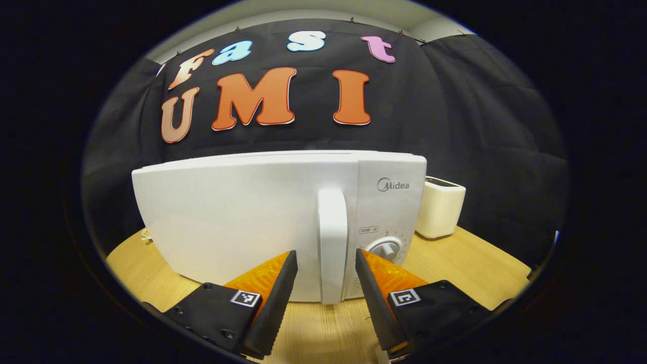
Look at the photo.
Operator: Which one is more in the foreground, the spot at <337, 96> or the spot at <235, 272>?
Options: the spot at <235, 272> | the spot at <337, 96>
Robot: the spot at <235, 272>
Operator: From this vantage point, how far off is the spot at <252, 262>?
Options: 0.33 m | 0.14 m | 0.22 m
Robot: 0.14 m
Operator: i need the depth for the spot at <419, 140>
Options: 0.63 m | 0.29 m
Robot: 0.63 m
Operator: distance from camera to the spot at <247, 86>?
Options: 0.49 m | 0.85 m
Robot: 0.49 m
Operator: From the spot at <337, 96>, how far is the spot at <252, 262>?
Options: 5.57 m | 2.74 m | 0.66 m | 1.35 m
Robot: 0.66 m
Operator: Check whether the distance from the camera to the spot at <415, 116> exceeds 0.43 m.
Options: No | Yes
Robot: Yes
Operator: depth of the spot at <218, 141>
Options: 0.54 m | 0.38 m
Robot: 0.54 m
